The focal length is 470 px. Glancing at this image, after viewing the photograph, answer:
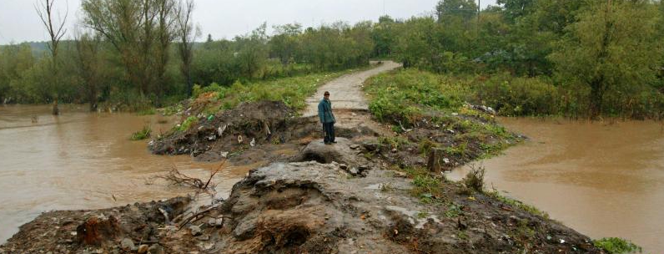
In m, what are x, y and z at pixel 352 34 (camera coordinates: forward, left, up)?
(46.82, -2.02, 9.09)

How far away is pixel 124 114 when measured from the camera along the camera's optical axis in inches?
1124

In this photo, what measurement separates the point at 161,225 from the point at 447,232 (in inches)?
187

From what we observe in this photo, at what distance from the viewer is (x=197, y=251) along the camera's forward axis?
22.7ft

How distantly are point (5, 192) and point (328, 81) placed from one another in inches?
807

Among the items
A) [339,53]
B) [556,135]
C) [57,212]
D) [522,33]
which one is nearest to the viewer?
[57,212]

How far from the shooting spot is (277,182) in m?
8.20

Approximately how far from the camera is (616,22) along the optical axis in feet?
63.6

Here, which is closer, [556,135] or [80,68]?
[556,135]

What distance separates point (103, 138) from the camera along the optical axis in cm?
1933

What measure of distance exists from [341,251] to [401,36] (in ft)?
115

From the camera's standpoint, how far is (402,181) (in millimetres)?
8575

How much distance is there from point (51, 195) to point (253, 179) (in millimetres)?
5113

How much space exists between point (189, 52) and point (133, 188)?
23384 mm

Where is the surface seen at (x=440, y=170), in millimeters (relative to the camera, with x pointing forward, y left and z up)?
(11182, -2567, -1032)

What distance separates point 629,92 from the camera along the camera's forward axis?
20400 millimetres

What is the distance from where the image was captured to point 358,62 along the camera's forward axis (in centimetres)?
4416

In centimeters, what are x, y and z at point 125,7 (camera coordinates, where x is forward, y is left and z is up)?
(2995, 1301, 755)

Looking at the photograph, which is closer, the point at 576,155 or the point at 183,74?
the point at 576,155

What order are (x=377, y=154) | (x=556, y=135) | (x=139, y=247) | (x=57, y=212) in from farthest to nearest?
(x=556, y=135) > (x=377, y=154) > (x=57, y=212) > (x=139, y=247)

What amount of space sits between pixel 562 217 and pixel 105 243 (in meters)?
7.47

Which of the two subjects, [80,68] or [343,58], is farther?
[343,58]

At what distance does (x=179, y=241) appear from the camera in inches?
286
